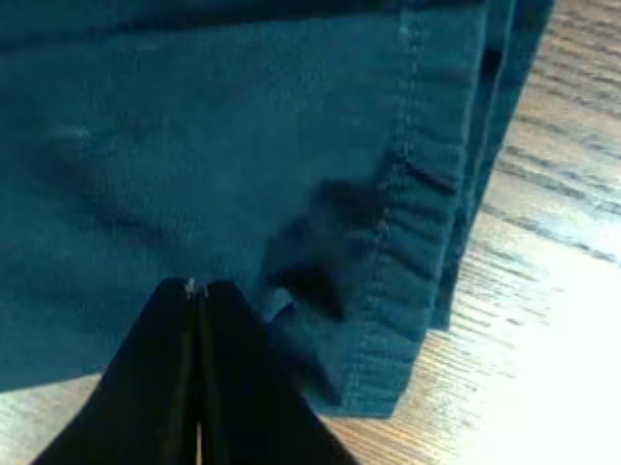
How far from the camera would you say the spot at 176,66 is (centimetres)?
Approx. 14.1 centimetres
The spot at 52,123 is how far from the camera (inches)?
Approx. 6.1 inches
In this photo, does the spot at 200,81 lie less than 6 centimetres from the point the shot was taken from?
No
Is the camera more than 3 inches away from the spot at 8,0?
Yes
